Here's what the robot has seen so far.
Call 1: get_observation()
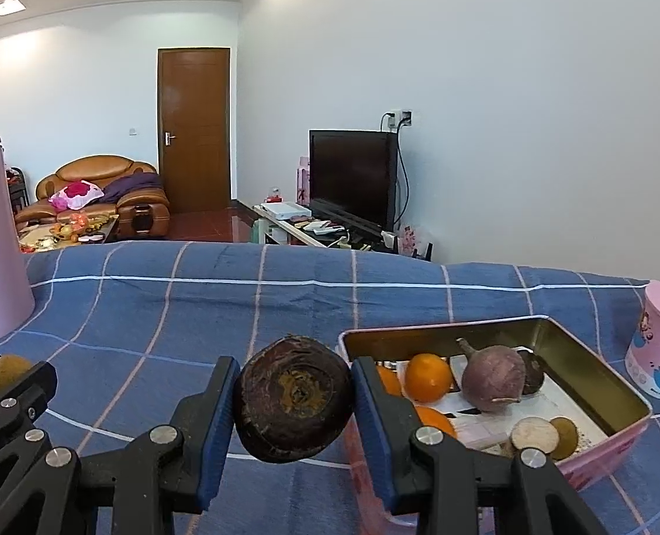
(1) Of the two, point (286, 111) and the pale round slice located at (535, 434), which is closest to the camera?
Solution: pale round slice located at (535, 434)
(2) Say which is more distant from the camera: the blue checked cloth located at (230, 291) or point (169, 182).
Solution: point (169, 182)
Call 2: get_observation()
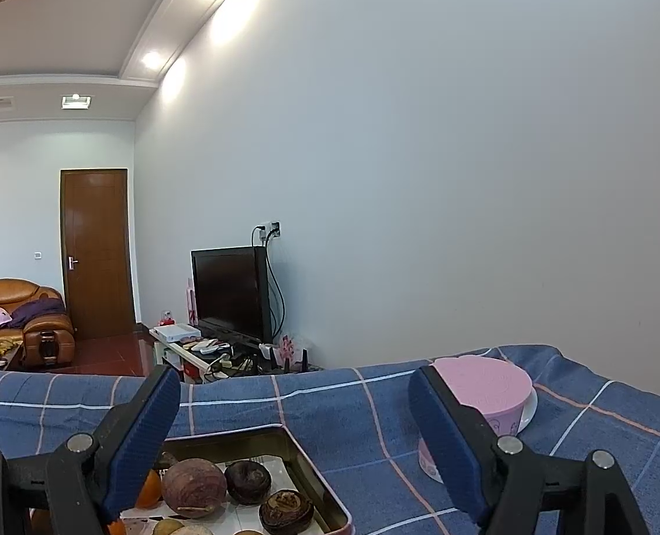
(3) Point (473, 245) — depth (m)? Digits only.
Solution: 0.995
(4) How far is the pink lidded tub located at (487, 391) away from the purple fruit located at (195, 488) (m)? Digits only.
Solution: 0.230
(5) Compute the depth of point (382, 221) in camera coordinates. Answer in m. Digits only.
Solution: 1.249
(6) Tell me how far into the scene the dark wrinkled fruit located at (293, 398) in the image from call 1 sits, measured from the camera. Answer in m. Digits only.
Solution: 0.102
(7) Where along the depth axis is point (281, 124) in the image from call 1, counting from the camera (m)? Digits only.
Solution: 2.839
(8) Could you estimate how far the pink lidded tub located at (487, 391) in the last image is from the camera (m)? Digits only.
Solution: 0.254
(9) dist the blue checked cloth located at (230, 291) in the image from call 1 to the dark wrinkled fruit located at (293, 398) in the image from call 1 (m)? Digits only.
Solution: 0.241
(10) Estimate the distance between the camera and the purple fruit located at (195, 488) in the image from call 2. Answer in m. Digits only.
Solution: 0.203
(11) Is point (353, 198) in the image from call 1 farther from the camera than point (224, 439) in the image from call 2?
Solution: yes
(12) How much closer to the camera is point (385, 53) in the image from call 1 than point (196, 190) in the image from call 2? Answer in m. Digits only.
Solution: 0.828
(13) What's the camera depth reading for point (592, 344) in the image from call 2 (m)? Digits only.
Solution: 0.728
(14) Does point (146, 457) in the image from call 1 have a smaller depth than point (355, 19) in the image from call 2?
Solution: yes
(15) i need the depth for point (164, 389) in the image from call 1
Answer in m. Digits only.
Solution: 0.239
